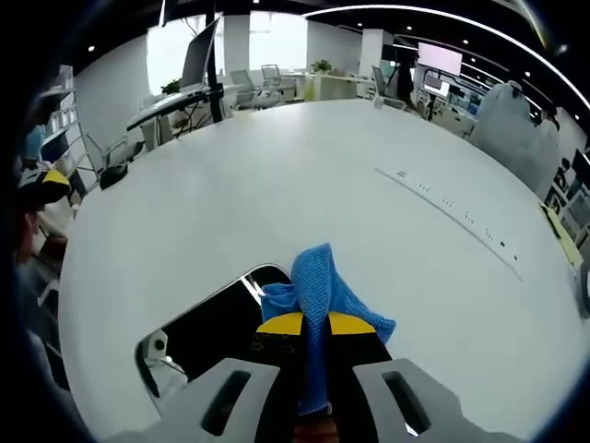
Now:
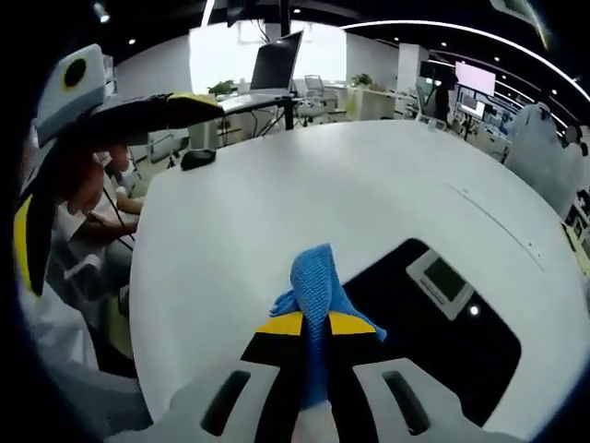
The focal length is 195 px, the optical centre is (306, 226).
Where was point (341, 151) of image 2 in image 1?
[241, 144]
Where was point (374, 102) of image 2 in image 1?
[333, 88]
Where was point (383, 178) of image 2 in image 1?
[274, 171]
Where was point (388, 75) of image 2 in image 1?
[351, 60]
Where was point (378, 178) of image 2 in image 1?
[266, 172]
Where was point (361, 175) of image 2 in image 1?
[246, 172]
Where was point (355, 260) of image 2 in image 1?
[186, 294]
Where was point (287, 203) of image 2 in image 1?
[153, 221]
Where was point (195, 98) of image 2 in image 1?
moved
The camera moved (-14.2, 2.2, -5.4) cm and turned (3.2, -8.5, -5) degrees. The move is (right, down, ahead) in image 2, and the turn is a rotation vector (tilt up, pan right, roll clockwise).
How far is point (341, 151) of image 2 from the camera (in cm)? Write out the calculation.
Match in image 1: (241, 144)
Lens distortion: too large to triangulate
Depth by eye ≈ 42.1 cm
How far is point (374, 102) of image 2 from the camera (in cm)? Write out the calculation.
Match in image 1: (333, 88)
Lens distortion: too large to triangulate
Depth by eye ≈ 313.2 cm
